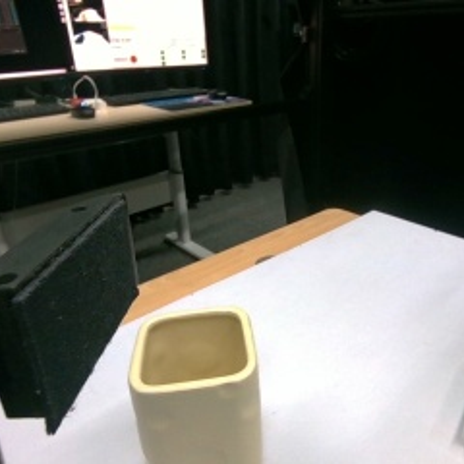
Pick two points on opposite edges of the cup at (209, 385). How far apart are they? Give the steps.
Physical span ≈ 7.9 cm
Edges: (130, 385), (258, 385)
Apparent span = 258 − 130 = 128 px
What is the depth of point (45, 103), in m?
1.47
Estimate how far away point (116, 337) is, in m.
0.47
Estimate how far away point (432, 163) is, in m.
1.35
